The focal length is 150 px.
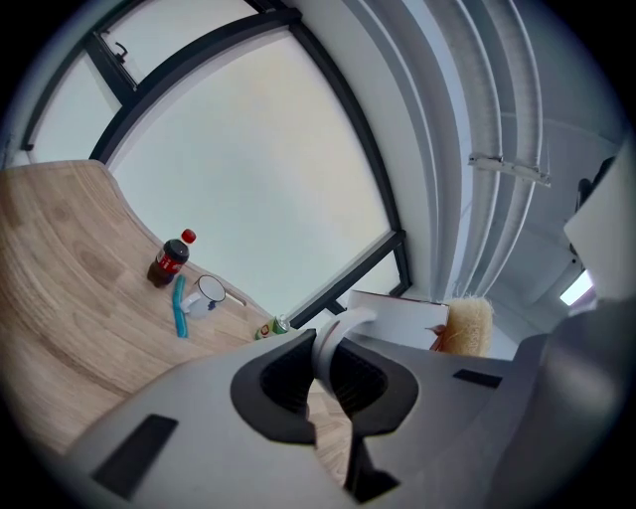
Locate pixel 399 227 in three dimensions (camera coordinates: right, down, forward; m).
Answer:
(0.711, -0.265, 1.191)

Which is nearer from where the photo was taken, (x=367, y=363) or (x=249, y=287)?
(x=367, y=363)

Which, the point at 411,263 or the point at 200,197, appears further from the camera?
the point at 411,263

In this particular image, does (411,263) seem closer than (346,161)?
No

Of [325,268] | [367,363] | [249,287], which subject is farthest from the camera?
[325,268]

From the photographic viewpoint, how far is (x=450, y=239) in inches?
39.38

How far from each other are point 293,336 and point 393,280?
5.701 ft

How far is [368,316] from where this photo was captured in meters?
0.09

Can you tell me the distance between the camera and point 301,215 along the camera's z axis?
87.1 cm

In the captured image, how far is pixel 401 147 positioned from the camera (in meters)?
0.64

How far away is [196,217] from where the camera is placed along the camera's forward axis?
2.080 feet

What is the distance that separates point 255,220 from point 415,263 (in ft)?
4.77

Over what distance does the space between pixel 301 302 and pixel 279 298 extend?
0.20 m

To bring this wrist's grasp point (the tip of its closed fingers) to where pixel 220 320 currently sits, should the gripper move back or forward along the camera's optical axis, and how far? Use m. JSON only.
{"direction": "forward", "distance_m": 0.262}

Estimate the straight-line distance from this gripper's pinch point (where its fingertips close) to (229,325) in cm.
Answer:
41.5

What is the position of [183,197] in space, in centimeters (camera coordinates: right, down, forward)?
(-65.4, -29.6, 56.4)

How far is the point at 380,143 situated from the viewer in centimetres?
73.8

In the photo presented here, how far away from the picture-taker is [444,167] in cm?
67.4

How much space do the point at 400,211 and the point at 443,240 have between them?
502 millimetres

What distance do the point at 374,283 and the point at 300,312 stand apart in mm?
779

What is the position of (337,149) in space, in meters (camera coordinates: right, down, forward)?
(0.116, -0.627, 0.759)

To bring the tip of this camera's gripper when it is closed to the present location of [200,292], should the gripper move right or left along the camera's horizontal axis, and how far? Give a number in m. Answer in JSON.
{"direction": "left", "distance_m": 0.261}

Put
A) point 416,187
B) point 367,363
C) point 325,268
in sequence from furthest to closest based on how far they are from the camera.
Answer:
point 325,268 → point 416,187 → point 367,363

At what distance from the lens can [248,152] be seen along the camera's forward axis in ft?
1.98

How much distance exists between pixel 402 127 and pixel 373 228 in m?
0.73

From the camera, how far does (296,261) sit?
1012mm

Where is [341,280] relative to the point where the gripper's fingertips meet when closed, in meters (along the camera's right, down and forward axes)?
(0.187, 0.134, 1.095)
